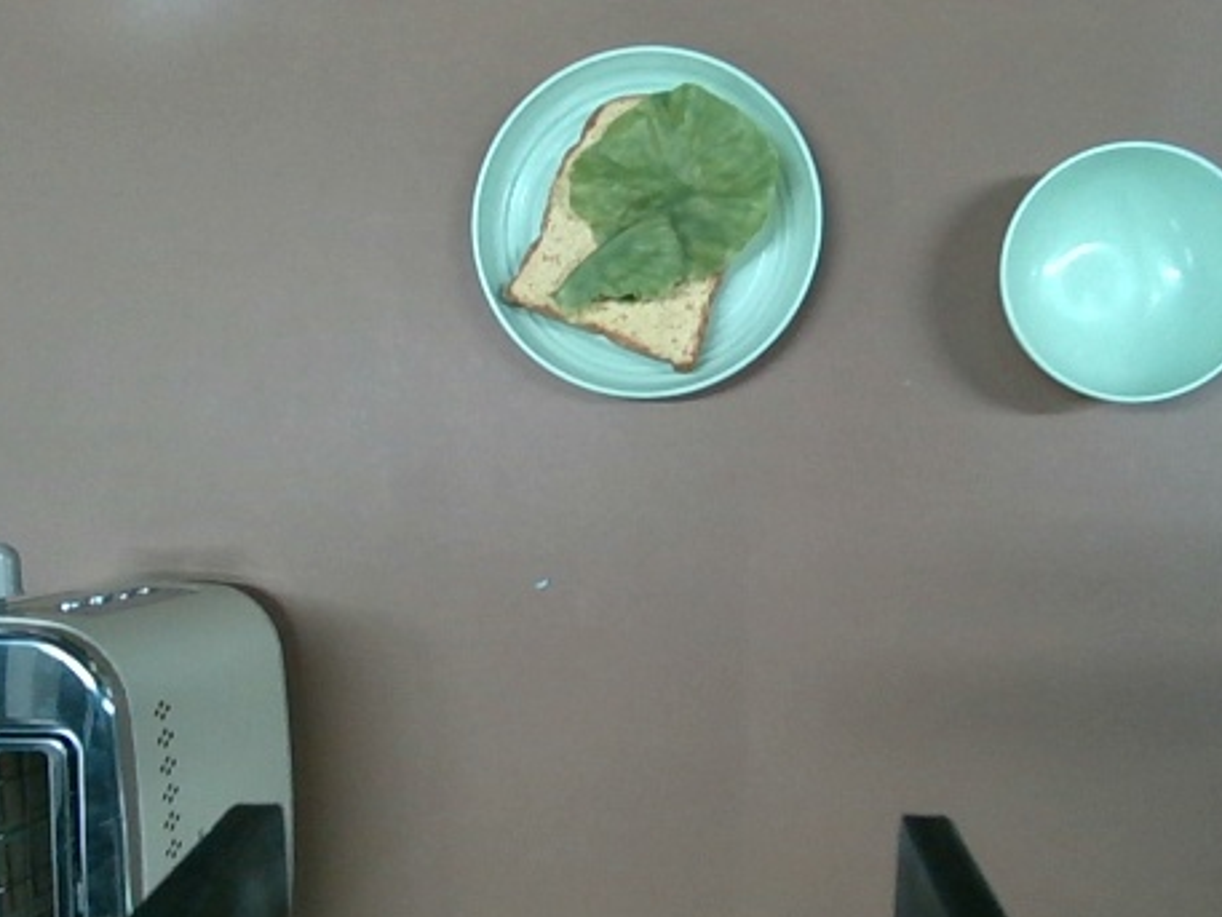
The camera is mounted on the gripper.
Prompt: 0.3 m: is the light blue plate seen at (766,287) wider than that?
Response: Nope

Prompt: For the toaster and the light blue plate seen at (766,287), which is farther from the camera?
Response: light blue plate

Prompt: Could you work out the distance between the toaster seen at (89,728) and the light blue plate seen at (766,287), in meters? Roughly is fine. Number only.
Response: 0.41

